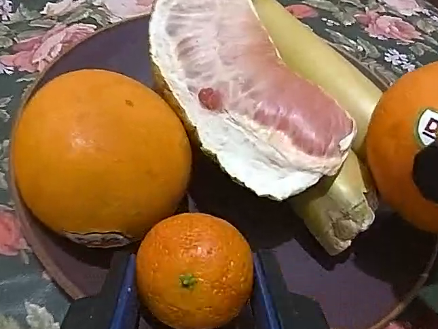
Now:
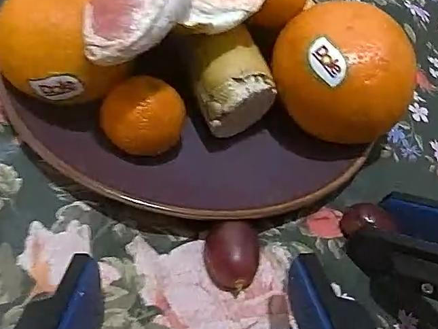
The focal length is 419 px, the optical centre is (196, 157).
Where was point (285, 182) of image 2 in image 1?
[355, 301]
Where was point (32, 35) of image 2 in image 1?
[56, 164]
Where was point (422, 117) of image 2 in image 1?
out of view
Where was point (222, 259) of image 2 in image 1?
out of view
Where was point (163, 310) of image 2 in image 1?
out of view
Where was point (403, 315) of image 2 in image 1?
out of view
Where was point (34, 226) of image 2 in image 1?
out of view
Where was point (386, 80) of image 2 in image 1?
moved
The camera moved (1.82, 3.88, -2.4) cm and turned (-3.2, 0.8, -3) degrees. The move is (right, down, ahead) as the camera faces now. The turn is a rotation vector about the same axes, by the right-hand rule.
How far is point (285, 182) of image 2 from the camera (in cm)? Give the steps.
In image 1: (355, 301)
Lens distortion: too large to triangulate
Depth by eye ≈ 17.0 cm
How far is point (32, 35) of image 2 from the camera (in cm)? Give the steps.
In image 1: (56, 164)
Lens distortion: too large to triangulate
Depth by eye ≈ 14.2 cm
